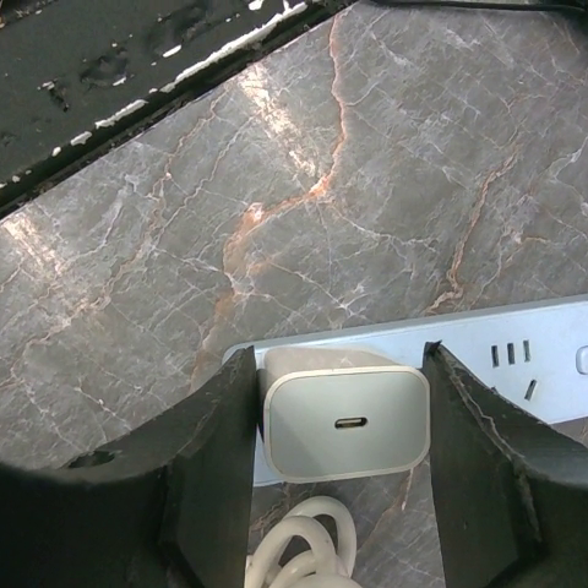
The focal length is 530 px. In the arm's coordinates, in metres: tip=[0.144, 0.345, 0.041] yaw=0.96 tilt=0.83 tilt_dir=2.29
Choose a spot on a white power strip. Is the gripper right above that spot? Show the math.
White power strip: pixel (575, 354)
Spot straight below the gripper: (344, 355)
Error right in the image ≈ 0.093 m
Error up in the image ≈ -0.008 m
Image right, in the arm's axes = (cos(yaw), sin(yaw)) = (cos(0.96), sin(0.96)) = (0.574, 0.819)
Image up, in the arm's axes = (-sin(yaw), cos(yaw)) = (-0.819, 0.574)
Move = error right * image right + error up * image up = 0.093 * (0.574, 0.819) + (-0.008) * (-0.819, 0.574) = (0.060, 0.072) m
Target = tip + move = (0.144, 0.345) + (0.060, 0.072) = (0.204, 0.417) m
Length of the move = sqrt(0.060^2 + 0.072^2) = 0.094 m
Lined up (within 0.02 m)? 0.094 >= 0.02, so no
